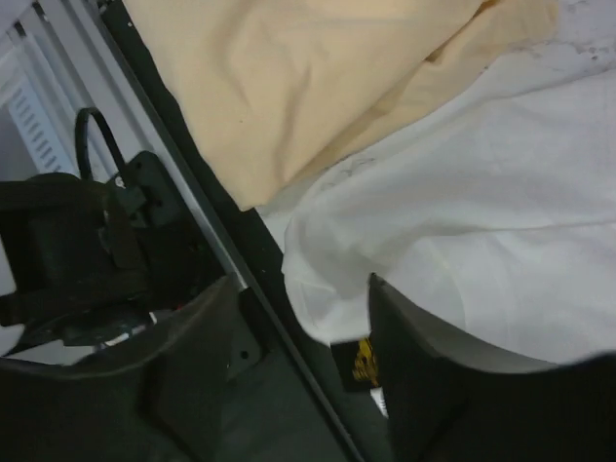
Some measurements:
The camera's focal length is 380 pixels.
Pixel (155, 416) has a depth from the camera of 6.9 centimetres.
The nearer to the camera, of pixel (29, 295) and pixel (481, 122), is pixel (29, 295).
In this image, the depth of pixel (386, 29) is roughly 22.5 centimetres.
